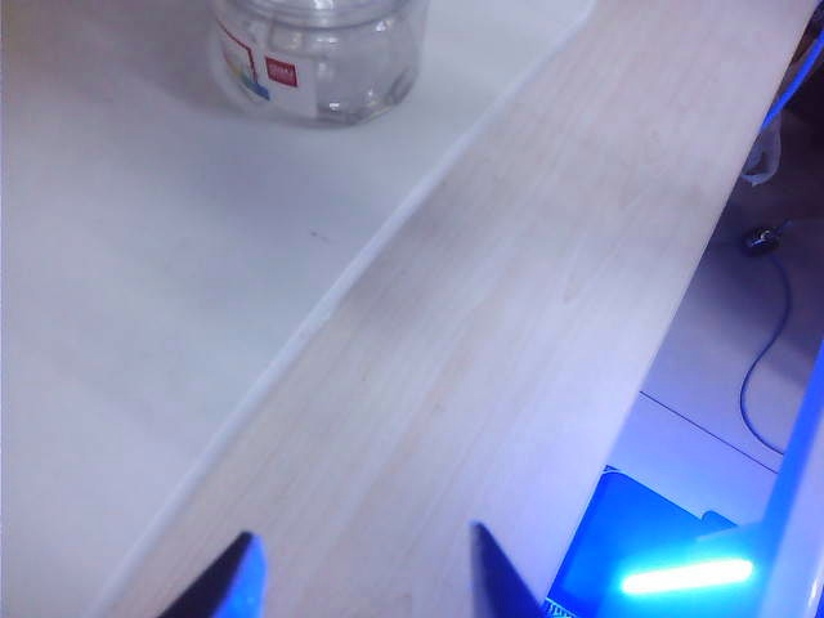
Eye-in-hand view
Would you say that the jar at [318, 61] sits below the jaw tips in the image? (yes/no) No.
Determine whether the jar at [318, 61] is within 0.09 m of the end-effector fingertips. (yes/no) No.
